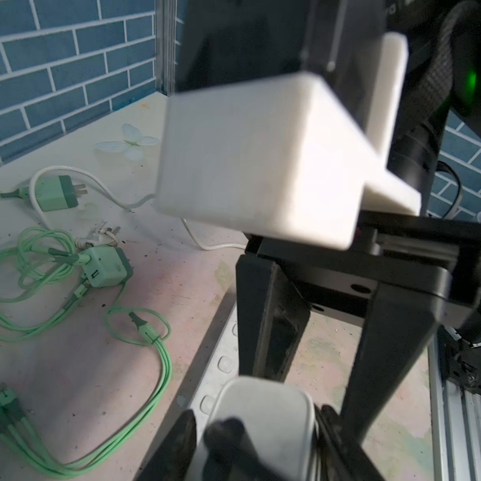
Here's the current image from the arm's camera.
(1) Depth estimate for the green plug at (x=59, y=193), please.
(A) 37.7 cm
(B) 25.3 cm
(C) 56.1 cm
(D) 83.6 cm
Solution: (A) 37.7 cm
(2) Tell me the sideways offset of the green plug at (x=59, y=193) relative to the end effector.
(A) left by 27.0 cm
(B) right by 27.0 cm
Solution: (A) left by 27.0 cm
